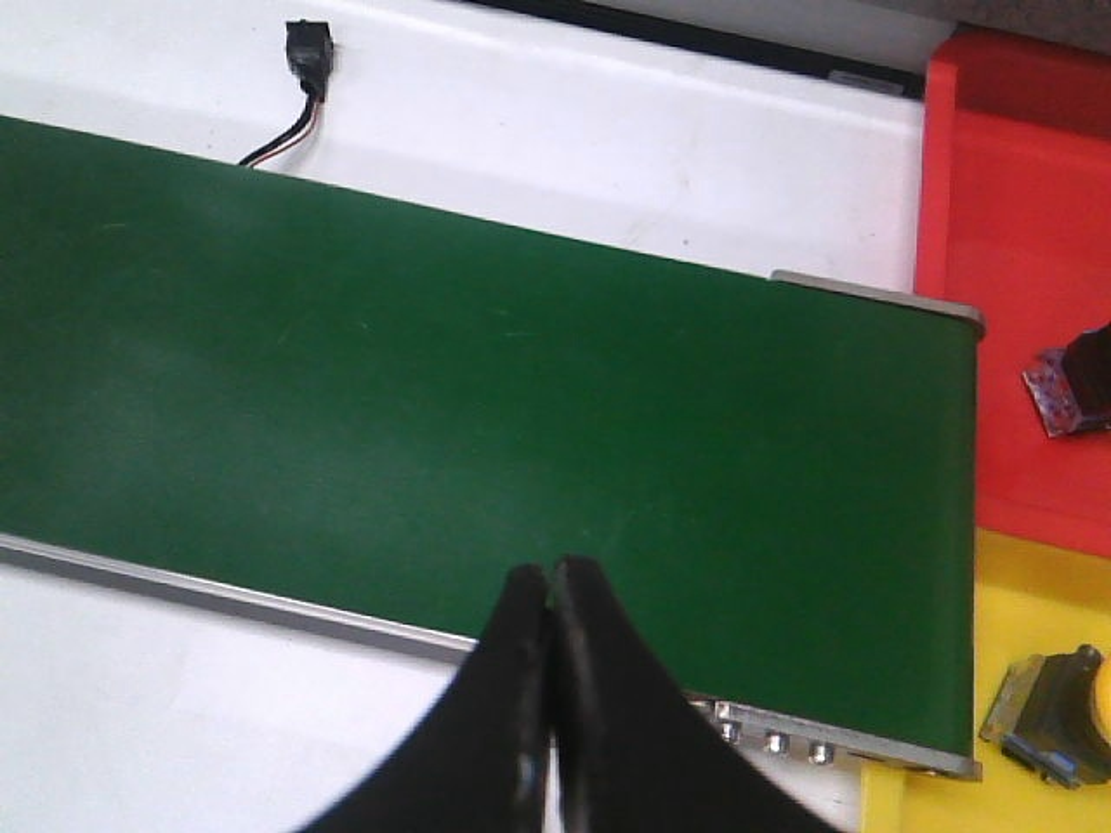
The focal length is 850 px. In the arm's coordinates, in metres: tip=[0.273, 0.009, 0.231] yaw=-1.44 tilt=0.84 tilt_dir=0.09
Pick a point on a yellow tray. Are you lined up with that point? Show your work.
Yellow tray: at (1044, 597)
Going straight down, the gripper lands at: (550, 746)
Gap right in the picture: about 0.194 m
Gap up in the picture: about 0.058 m
Picture right, in the arm's axes = (cos(yaw), sin(yaw)) = (cos(-1.44), sin(-1.44)) = (0.130, -0.991)
Picture up, in the arm's axes = (-sin(yaw), cos(yaw)) = (0.991, 0.130)
Move = gap right * picture right + gap up * picture up = 0.194 * (0.130, -0.991) + 0.058 * (0.991, 0.130) = (0.083, -0.185) m
Goal = tip + move = (0.273, 0.009) + (0.083, -0.185) = (0.356, -0.176) m
Length of the move = sqrt(0.083^2 + (-0.185)^2) = 0.203 m
Lined up (within 0.02 m)? 0.203 >= 0.02, so no
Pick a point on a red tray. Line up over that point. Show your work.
Red tray: at (1016, 181)
Going straight down, the gripper lands at: (550, 746)
Gap right in the picture: about 0.232 m
Gap up in the picture: about 0.260 m
Picture right, in the arm's axes = (cos(yaw), sin(yaw)) = (cos(-1.44), sin(-1.44)) = (0.130, -0.991)
Picture up, in the arm's axes = (-sin(yaw), cos(yaw)) = (0.991, 0.130)
Move = gap right * picture right + gap up * picture up = 0.232 * (0.130, -0.991) + 0.260 * (0.991, 0.130) = (0.288, -0.196) m
Goal = tip + move = (0.273, 0.009) + (0.288, -0.196) = (0.561, -0.187) m
Length of the move = sqrt(0.288^2 + (-0.196)^2) = 0.348 m
Already lined up (within 0.02 m)? 0.348 >= 0.02, so no
